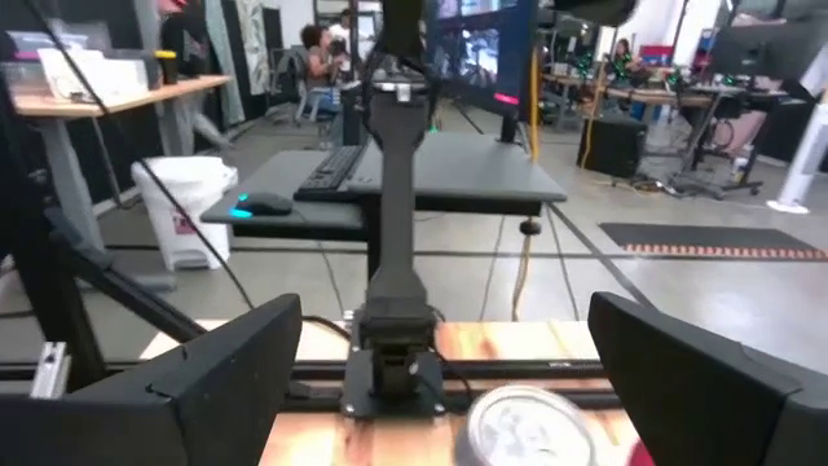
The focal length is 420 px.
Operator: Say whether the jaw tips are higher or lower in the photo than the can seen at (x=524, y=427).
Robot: In the photo, the jaw tips appear higher than the can seen at (x=524, y=427).
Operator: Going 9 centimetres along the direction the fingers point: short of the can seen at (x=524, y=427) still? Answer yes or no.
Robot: no
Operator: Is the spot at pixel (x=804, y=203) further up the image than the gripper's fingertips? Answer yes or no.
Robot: Yes.
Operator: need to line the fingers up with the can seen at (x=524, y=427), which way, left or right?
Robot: For the can seen at (x=524, y=427), it's right.
